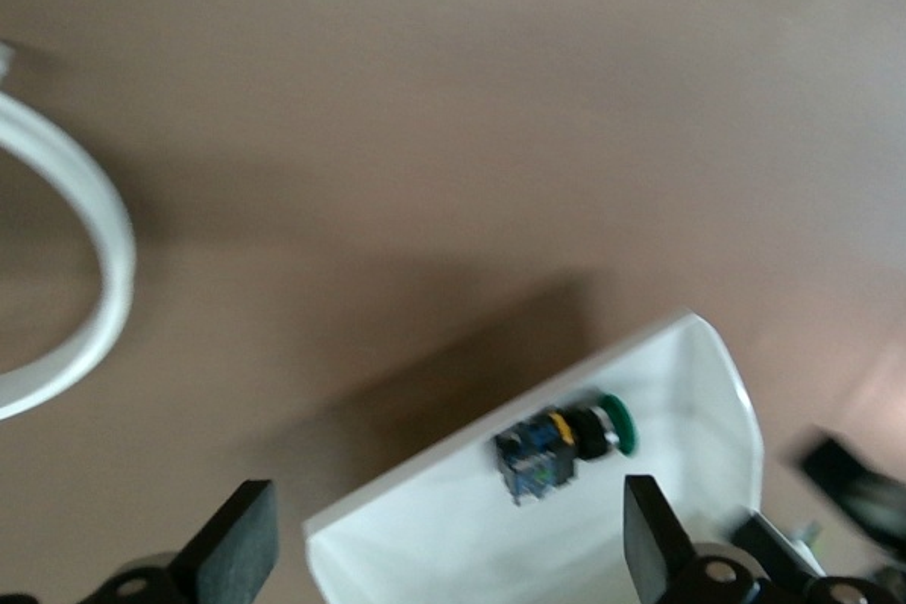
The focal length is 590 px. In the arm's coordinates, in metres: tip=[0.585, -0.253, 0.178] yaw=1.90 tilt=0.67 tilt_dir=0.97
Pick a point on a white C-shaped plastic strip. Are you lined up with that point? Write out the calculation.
White C-shaped plastic strip: at (32, 138)
Going straight down, the gripper lands at: (311, 205)
Offset right in the image: about -0.099 m
Offset up in the image: about 0.059 m
Image right, in the arm's axes = (cos(yaw), sin(yaw)) = (cos(1.90), sin(1.90)) = (-0.323, 0.946)
Image up, in the arm's axes = (-sin(yaw), cos(yaw)) = (-0.946, -0.323)
Move = offset right * image right + offset up * image up = -0.099 * (-0.323, 0.946) + 0.059 * (-0.946, -0.323) = (-0.024, -0.113) m
New position = tip + move = (0.585, -0.253) + (-0.024, -0.113) = (0.561, -0.366) m
Distance to move = sqrt((-0.024)^2 + (-0.113)^2) = 0.116 m
Lined up (within 0.02 m)? 0.116 >= 0.02, so no
